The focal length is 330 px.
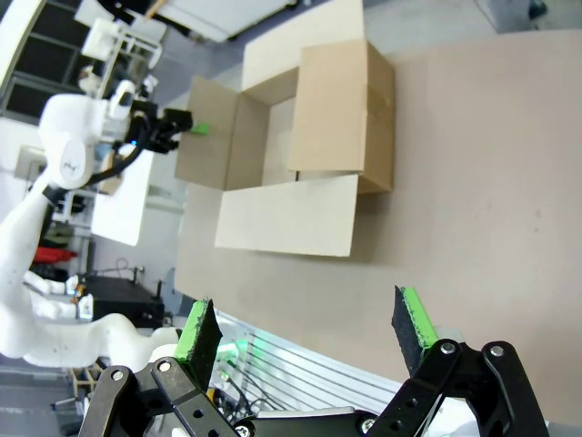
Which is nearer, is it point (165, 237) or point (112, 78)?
point (165, 237)

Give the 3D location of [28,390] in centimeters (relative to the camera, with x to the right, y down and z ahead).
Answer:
(-344.2, 215.3, 296.2)

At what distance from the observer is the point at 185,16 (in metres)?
2.48

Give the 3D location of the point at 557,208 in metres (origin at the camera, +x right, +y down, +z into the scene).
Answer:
(0.367, -0.024, 0.352)

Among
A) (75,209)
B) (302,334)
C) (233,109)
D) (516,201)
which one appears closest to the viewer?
(516,201)

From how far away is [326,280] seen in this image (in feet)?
2.02

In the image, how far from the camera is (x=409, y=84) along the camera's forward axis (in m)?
0.55

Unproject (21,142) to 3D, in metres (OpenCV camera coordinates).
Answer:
(-4.555, -1.402, 4.151)

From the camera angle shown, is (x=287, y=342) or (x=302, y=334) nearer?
(x=302, y=334)

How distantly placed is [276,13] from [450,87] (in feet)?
8.29

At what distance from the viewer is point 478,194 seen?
441 millimetres

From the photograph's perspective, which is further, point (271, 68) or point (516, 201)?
point (271, 68)

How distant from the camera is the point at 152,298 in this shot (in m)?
2.69

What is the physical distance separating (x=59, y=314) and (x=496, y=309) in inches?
106.38

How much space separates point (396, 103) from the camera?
565mm

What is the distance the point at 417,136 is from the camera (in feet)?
1.73

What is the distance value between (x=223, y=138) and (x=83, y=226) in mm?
4890

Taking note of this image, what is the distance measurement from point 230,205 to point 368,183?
299mm

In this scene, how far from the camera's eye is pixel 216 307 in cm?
84.7

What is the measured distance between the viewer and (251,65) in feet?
2.35

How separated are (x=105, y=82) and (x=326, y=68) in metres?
4.65

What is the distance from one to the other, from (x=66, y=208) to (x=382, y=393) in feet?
16.94

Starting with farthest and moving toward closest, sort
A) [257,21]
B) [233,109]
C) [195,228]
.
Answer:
[257,21] > [195,228] > [233,109]
